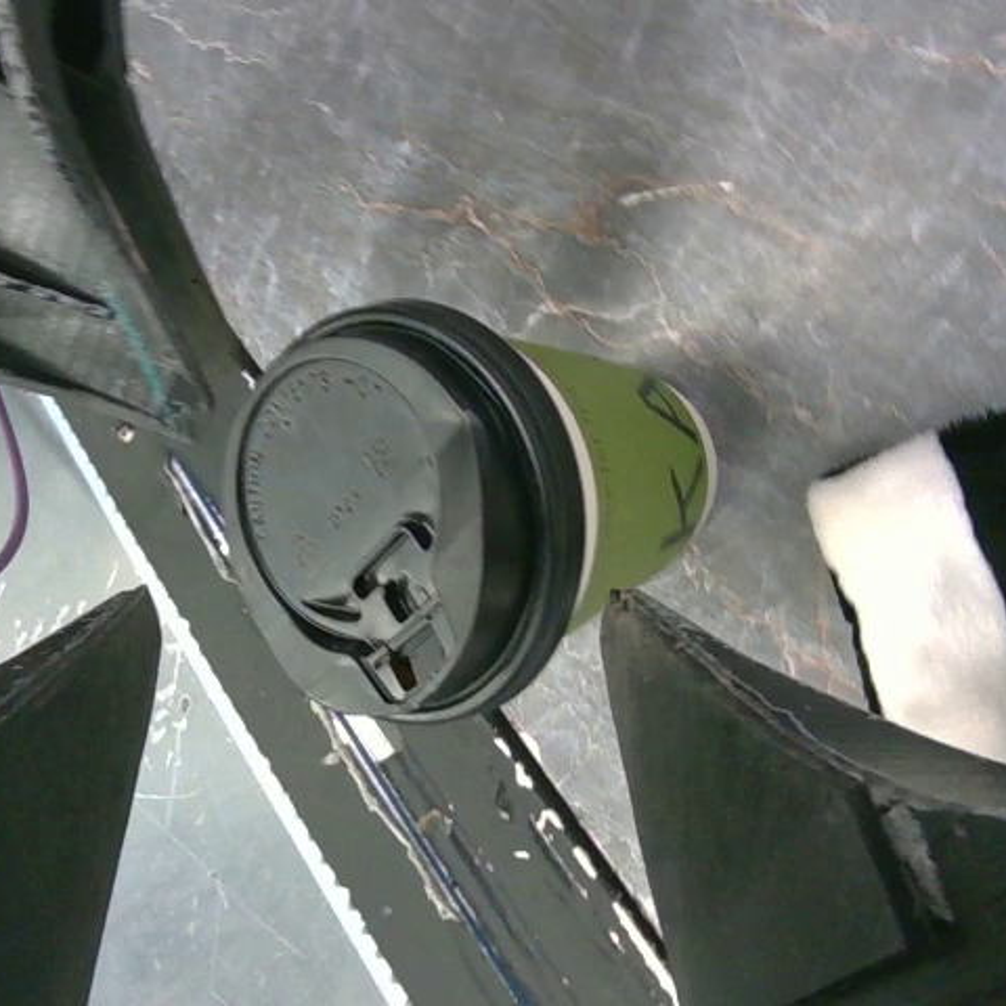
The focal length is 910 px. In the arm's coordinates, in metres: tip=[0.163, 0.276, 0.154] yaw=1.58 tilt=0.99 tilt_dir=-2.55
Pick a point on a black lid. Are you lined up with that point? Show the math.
Black lid: pixel (382, 491)
Where the gripper would land if it went straight down: (461, 585)
Gap right in the picture ≈ -0.020 m
Gap up in the picture ≈ 0.016 m
Picture right, in the arm's axes = (cos(yaw), sin(yaw)) = (cos(1.58), sin(1.58)) = (-0.009, 1.000)
Picture up, in the arm's axes = (-sin(yaw), cos(yaw)) = (-1.000, -0.009)
Move = gap right · picture right + gap up · picture up = -0.020 · (-0.009, 1.000) + 0.016 · (-1.000, -0.009) = (-0.016, -0.020) m
Target = tip + move = (0.163, 0.276) + (-0.016, -0.020) = (0.147, 0.256) m
Distance to move = √((-0.016)² + (-0.020)²) = 0.026 m
Lined up (within 0.02 m)? 0.026 ≥ 0.02, so no
